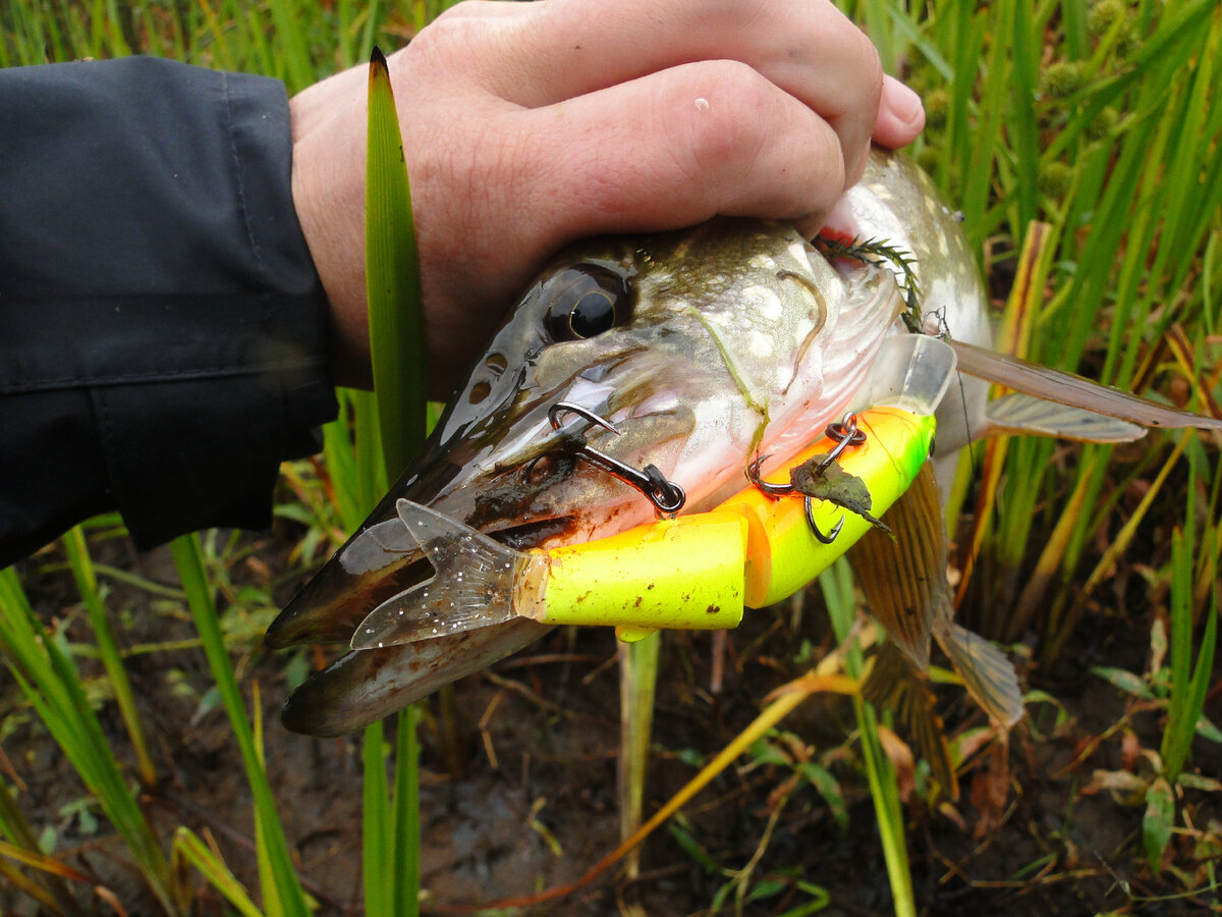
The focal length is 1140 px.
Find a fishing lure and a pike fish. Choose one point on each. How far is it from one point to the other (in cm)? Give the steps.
Fishing lure: pixel (655, 552), depth: about 23.2 cm
Pike fish: pixel (655, 415), depth: about 26.3 cm
Offset in the image plane: about 2.9 cm
Depth offset = 26.3 - 23.2 = 3.1 cm
Straight-line distance = sqrt(offset in the image plane^2 + depth offset^2) = sqrt(2.9^2 + 3.1^2) = 4.2 cm
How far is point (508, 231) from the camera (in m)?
0.301
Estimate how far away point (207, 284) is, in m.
0.304
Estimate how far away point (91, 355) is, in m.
0.296
